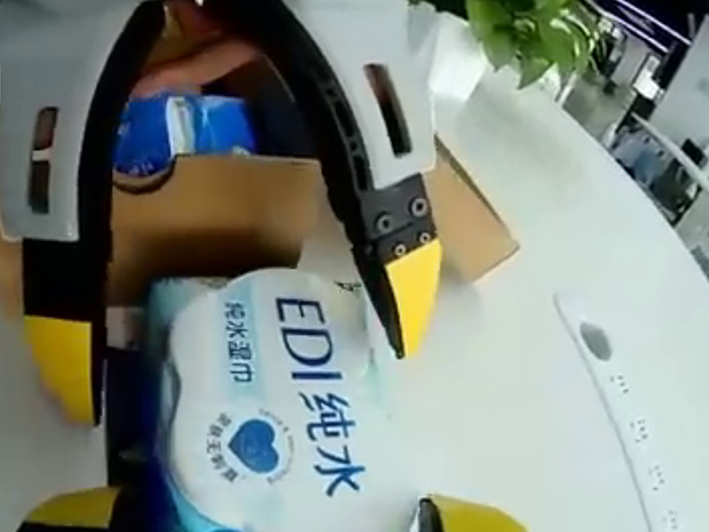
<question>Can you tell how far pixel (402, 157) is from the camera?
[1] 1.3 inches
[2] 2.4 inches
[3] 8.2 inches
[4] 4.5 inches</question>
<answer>[4]</answer>
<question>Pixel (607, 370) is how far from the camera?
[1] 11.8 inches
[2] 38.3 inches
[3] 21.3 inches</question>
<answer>[1]</answer>
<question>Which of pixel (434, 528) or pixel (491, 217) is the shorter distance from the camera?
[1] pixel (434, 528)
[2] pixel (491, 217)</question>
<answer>[1]</answer>
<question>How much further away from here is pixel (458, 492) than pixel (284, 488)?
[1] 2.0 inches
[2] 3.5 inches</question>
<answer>[2]</answer>
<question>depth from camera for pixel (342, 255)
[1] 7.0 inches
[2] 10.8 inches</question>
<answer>[2]</answer>
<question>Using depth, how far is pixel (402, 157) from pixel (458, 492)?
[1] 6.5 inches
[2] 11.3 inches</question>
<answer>[1]</answer>
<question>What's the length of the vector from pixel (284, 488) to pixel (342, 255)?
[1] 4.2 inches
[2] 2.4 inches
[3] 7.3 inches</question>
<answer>[3]</answer>
